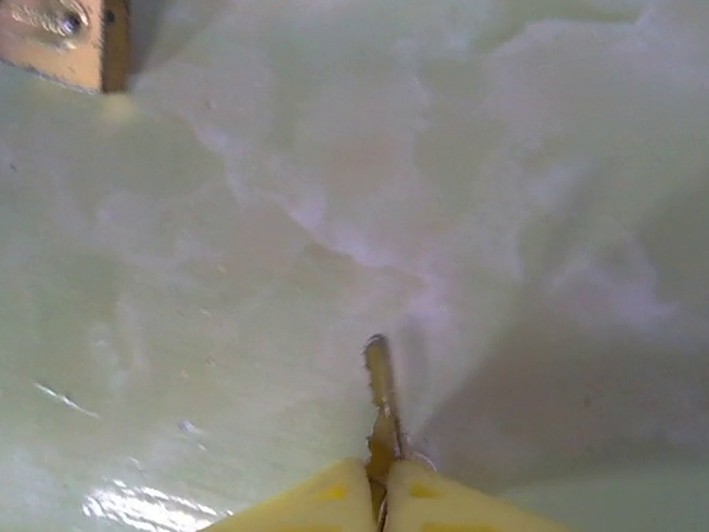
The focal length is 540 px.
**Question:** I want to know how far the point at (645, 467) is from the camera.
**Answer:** Roughly 8.9 centimetres.

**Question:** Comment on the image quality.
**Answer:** Slightly soft and grainy, with glare

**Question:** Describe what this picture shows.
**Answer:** Yellow gripper fingers hold a small metal key over a glossy, pale green marbled surface, with part of a brass-coloured metal object in the top left corner.

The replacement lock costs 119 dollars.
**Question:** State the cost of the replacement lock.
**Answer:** The replacement lock costs 119 dollars.

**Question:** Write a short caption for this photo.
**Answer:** A yellow gripper grasps a key above a marbled surface.

